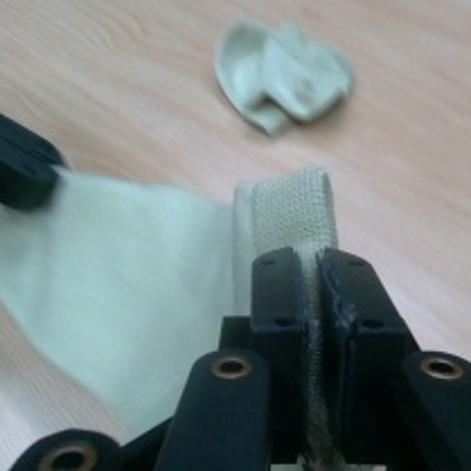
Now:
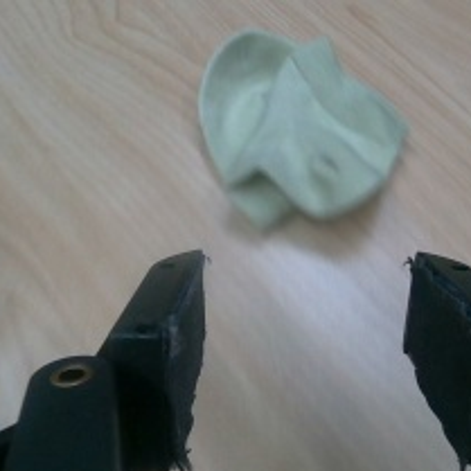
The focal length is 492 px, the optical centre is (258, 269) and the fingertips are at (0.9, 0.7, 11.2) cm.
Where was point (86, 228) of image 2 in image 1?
[154, 150]
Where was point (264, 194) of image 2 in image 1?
[270, 111]
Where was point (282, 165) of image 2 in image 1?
[278, 93]
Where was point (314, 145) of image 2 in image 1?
[295, 80]
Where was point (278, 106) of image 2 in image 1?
[268, 62]
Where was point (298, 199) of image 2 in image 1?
[291, 108]
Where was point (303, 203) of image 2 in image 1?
[294, 111]
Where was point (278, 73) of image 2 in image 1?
[264, 46]
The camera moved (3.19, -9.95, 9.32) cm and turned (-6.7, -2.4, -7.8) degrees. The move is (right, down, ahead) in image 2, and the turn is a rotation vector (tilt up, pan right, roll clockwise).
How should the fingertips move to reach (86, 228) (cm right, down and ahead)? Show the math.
Match in image 1: (154, 150)
Lens distortion: small
Corrected for the turn = (154, 150) rotated by (6.7, 2.4, 7.8) degrees = (193, 76)
Shift in y = 76 - 228 = -152 px
Pixels from centre = 76 - 269 = -193 px
Depth = (focal length * move down - pixels from centre * move ahead) / shift = (492 * (-9.95) - (-193) * 9.32) / (-152) = (-4895.4 - (-1798.76)) / (-152) = -3096.64 / (-152) = 20.4 cm
Right of the camera = (x - centre x) * depth / focal length = (86 - 258) * 20.4 / 492 = -7.1 cm
Down from the camera = (y - centre y) * depth / focal length = (228 - 269) * 20.4 / 492 = -1.7 cm
From the fingertips = (right, down, depth) - fingertips = (-7.1, -1.7, 20.4) - (0.9, 0.7, 11.2) = (-8.0, -2.4, 9.2) cm
Between the fingers? no
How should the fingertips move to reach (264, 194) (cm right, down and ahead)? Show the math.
Match in image 1: (270, 111)
Lens distortion: small
Corrected for the turn = (270, 111) rotated by (6.7, 2.4, 7.8) degrees = (318, 49)
Shift in y = 49 - 194 = -145 px
Pixels from centre = 49 - 269 = -220 px
Depth = (focal length * move down - pixels from centre * move ahead) / shift = (492 * (-9.95) - (-220) * 9.32) / (-145) = (-4895.4 - (-2050.4)) / (-145) = -2845 / (-145) = 19.6 cm
Right of the camera = (x - centre x) * depth / focal length = (264 - 258) * 19.6 / 492 = 0.2 cm
Down from the camera = (y - centre y) * depth / focal length = (194 - 269) * 19.6 / 492 = -3.0 cm
From the fingertips = (right, down, depth) - fingertips = (0.2, -3.0, 19.6) - (0.9, 0.7, 11.2) = (-0.7, -3.7, 8.4) cm
Between the fingers? no
